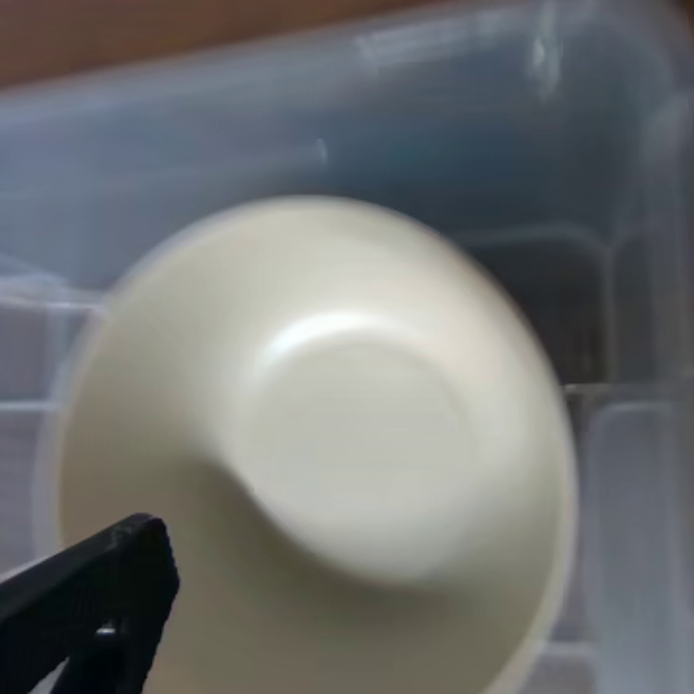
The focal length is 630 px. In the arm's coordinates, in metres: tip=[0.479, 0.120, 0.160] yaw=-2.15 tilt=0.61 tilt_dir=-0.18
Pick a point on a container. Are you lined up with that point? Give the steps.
Container: at (502, 116)
Spot straight below the gripper: (523, 498)
Offset right in the picture ≈ 0.000 m
Offset up in the picture ≈ 0.108 m
Picture right, in the arm's axes = (cos(yaw), sin(yaw)) = (cos(-2.15), sin(-2.15)) = (-0.547, -0.837)
Picture up, in the arm's axes = (-sin(yaw), cos(yaw)) = (0.837, -0.547)
Move = offset right · picture right + offset up · picture up = 0.000 · (-0.547, -0.837) + 0.108 · (0.837, -0.547) = (0.090, -0.059) m
Goal = tip + move = (0.479, 0.120) + (0.090, -0.059) = (0.569, 0.061) m
Distance to move = √(0.090² + (-0.059)²) = 0.108 m
Lined up (within 0.02 m)? 0.108 ≥ 0.02, so no
